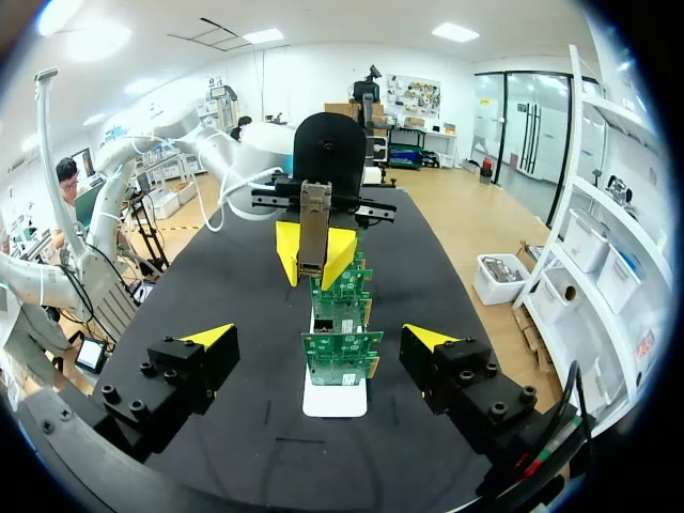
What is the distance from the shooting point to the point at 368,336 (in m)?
0.168

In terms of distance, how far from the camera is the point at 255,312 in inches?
14.54

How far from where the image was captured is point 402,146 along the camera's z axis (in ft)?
12.043

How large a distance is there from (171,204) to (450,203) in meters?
3.790

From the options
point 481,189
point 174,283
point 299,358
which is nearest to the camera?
point 299,358

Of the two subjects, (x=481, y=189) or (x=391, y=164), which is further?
(x=391, y=164)

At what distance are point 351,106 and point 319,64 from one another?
42.06 inches

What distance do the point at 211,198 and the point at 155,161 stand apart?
120.0 centimetres

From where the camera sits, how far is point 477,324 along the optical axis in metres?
0.310

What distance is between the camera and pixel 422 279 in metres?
0.414

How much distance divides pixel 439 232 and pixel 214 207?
2642 mm

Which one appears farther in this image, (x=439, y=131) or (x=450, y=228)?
(x=439, y=131)

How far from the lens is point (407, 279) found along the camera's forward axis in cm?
41.8

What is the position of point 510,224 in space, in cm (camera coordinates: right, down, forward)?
(217.0, -30.7, 205.9)

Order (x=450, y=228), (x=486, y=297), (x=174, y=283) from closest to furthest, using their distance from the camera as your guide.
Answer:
(x=174, y=283) → (x=486, y=297) → (x=450, y=228)

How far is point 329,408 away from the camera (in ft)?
0.751

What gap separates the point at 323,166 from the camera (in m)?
0.199

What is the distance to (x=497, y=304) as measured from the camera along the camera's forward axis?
47.72 inches

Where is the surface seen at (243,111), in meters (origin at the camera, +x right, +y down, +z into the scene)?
(-1.655, -2.678, 3.534)

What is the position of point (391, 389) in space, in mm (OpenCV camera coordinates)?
(82, 182, 248)

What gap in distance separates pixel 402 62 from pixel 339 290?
459.5cm

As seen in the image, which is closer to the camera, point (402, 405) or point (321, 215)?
point (321, 215)

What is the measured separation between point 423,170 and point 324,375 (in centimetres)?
415.8
